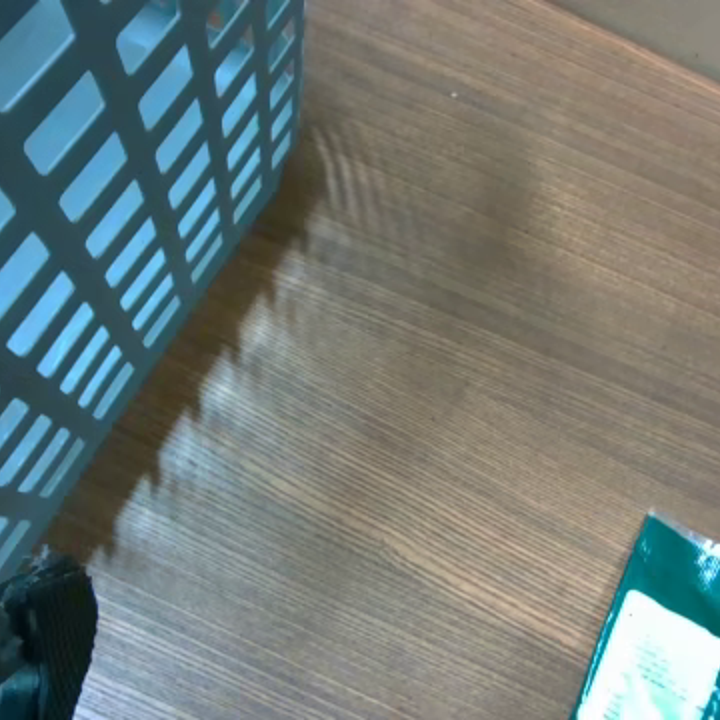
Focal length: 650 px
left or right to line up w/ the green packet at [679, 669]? Right, that's it.
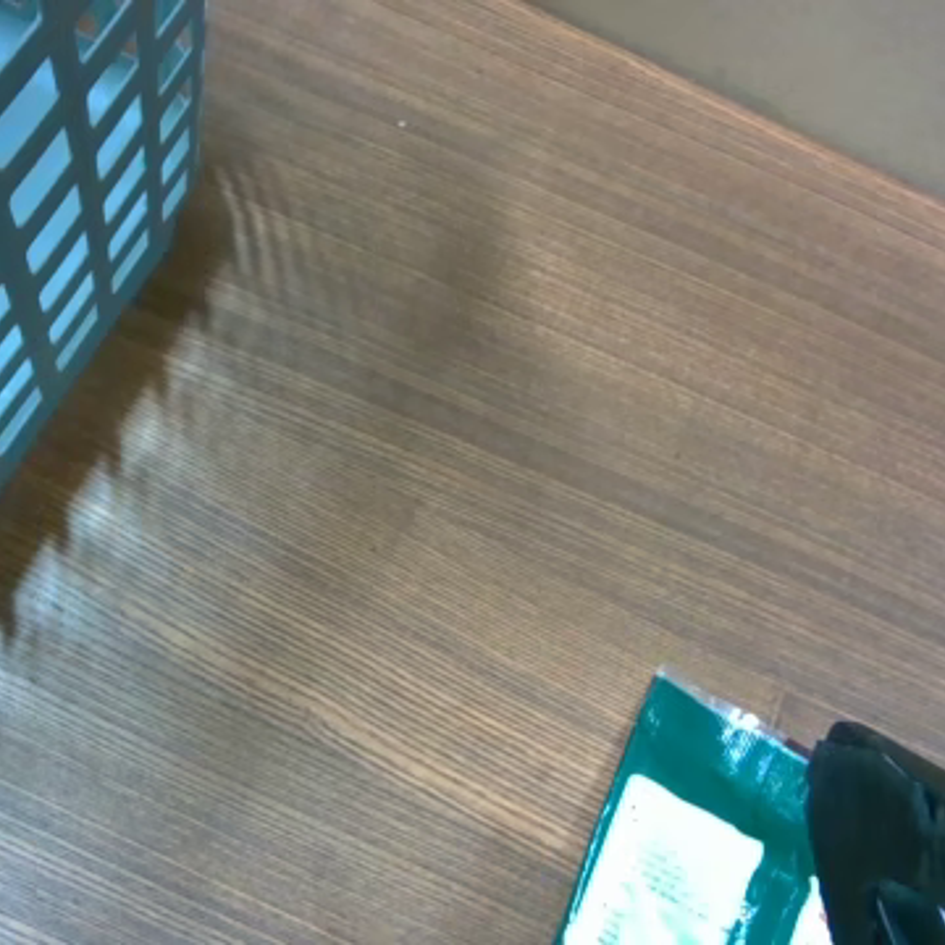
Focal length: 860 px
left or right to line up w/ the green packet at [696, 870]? Right, that's it.
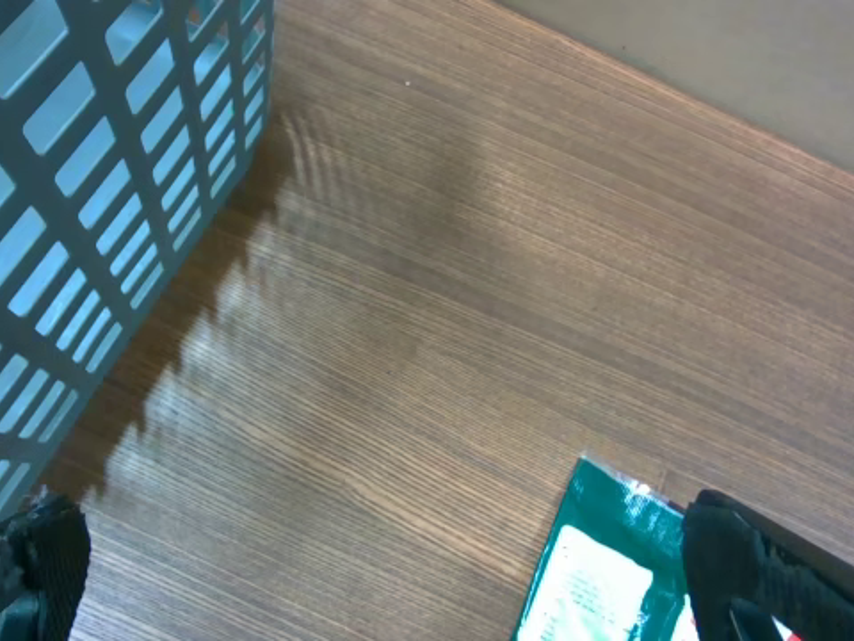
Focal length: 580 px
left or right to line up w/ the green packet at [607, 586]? Right, that's it.
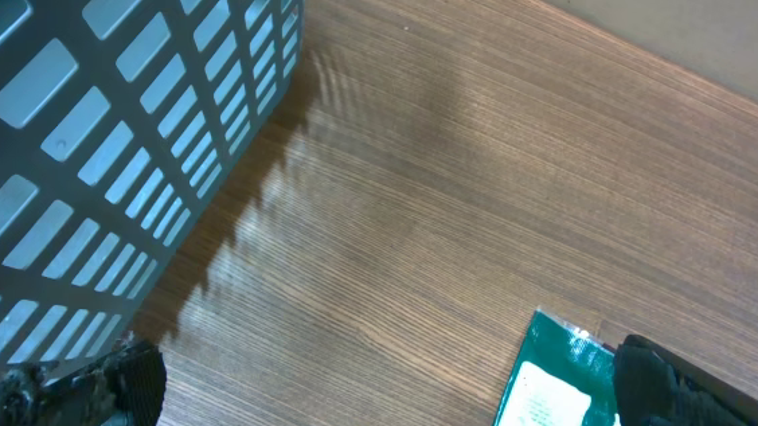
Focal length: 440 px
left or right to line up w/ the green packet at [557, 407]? Right, that's it.
